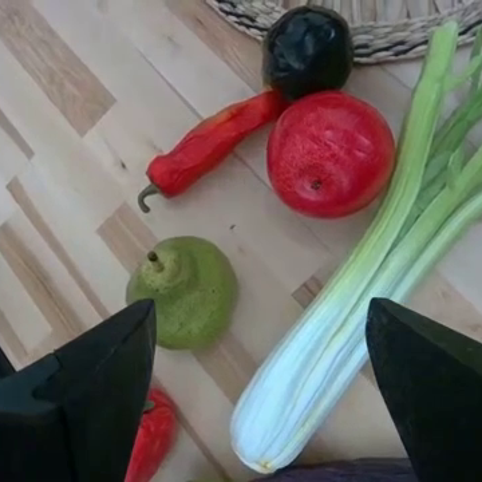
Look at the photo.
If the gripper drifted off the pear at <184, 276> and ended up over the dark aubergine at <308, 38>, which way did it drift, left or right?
right

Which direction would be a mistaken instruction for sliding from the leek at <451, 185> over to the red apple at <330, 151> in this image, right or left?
right

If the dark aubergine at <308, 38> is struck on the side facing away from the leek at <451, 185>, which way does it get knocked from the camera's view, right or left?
right

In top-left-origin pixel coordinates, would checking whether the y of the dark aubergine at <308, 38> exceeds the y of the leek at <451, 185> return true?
no

